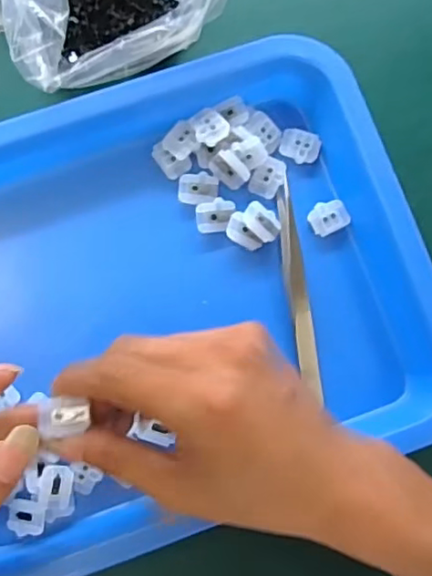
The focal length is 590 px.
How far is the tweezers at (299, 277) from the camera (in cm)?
31.3
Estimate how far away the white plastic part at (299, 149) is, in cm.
32.6
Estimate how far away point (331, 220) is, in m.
0.322
